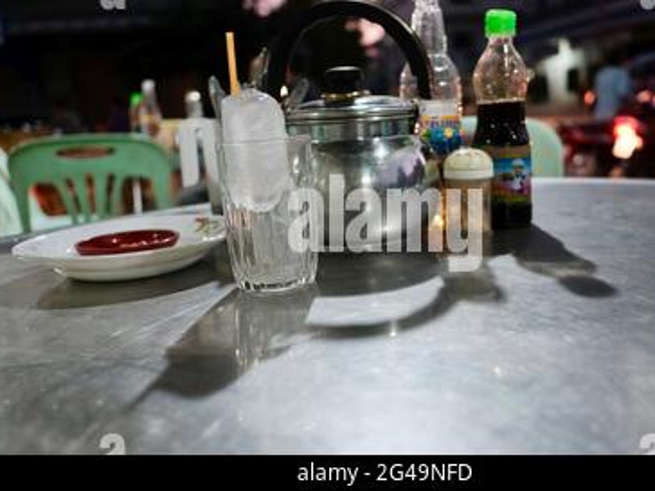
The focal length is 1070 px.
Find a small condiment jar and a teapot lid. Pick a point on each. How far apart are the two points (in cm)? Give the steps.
Small condiment jar: pixel (465, 180), depth ≈ 106.5 cm
Teapot lid: pixel (349, 103), depth ≈ 101.5 cm
Gap in the image plane ≈ 13.3 cm
Depth gap = 106.5 - 101.5 = 5.0 cm
Distance = sqrt(gap in the image plane^2 + depth gap^2) = sqrt(13.3^2 + 5.0^2) = 14.2 cm
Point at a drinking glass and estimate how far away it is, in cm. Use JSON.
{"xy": [269, 213], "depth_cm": 94.9}
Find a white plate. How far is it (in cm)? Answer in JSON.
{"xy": [125, 263], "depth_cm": 97.2}
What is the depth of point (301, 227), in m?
0.944
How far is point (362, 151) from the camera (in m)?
1.014
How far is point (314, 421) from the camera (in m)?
0.701
